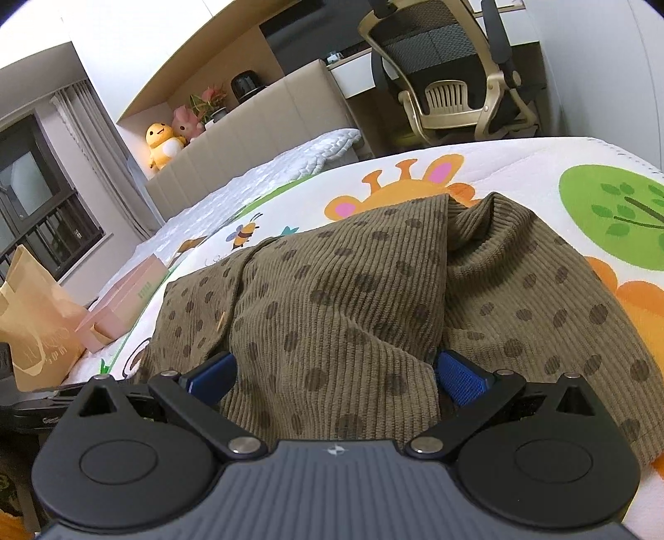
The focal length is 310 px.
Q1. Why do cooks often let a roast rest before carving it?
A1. Resting helps the meat hold on to its juices when it is sliced.

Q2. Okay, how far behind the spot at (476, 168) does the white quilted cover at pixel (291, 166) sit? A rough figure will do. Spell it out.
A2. Fifty-six centimetres.

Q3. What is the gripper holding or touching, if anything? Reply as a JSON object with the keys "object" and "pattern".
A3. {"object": "brown ribbed cloth", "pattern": "dark dots"}

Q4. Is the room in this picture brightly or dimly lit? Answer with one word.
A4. Brightly

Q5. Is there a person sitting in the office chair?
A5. No, the office chair is empty.

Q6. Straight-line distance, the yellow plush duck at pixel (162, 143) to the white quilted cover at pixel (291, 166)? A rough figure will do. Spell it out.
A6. One hundred forty-seven centimetres.

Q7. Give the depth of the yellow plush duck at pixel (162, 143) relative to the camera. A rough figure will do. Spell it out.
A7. One hundred sixty-nine centimetres.

